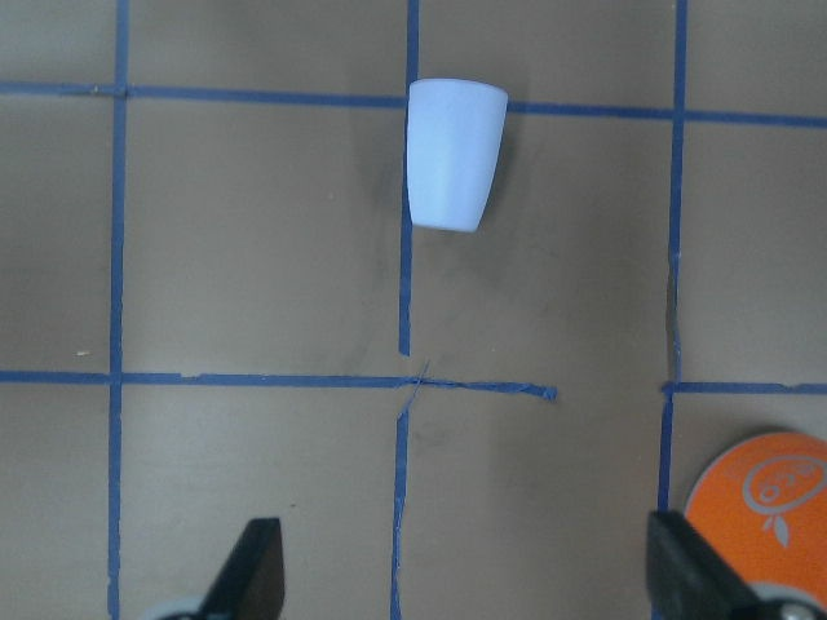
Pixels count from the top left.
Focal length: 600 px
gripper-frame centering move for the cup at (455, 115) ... Right 1.4 centimetres, up 17.2 centimetres.
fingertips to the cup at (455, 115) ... 34.5 centimetres.
